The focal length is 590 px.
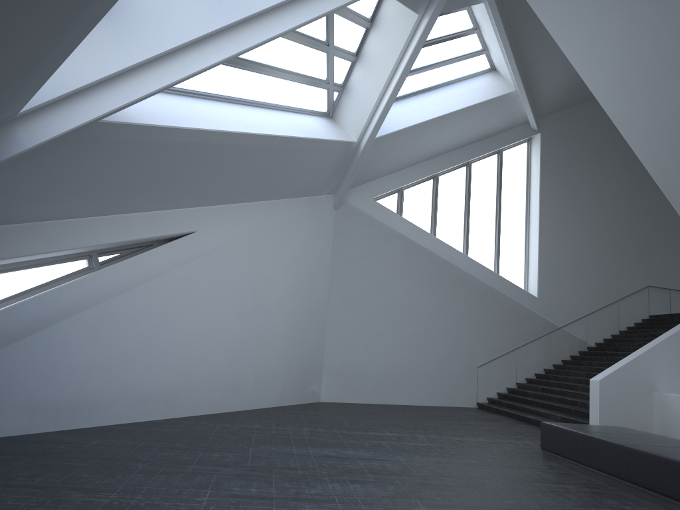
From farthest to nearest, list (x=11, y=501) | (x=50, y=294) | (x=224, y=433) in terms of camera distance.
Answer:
(x=224, y=433)
(x=50, y=294)
(x=11, y=501)

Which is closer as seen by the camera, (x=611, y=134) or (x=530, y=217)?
(x=530, y=217)

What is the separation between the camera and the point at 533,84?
1856 cm

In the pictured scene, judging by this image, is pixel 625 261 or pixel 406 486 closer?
pixel 406 486

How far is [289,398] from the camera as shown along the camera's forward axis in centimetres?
1499

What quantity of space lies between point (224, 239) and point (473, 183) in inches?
419

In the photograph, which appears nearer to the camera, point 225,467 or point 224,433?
point 225,467

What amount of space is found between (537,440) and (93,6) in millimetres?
10866

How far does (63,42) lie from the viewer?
4.77 meters

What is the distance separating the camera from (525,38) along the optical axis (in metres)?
16.1

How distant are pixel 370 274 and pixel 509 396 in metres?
5.62

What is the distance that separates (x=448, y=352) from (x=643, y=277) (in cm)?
898

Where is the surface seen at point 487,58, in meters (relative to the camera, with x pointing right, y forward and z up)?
(4.50, 17.92, 5.99)

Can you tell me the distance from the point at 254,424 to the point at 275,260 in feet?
14.9

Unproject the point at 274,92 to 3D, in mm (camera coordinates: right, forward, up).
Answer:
(-1456, 13113, 3615)

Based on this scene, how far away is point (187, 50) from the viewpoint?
8.35m

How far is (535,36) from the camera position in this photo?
16.4 m

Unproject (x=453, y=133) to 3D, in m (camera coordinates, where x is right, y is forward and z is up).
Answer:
(3.56, 18.41, 3.79)

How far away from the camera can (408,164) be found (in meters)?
18.4

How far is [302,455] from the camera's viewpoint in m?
8.24

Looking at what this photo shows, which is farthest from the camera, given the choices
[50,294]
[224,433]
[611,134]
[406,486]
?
[611,134]

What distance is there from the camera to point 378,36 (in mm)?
13864

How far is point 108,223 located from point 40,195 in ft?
5.26
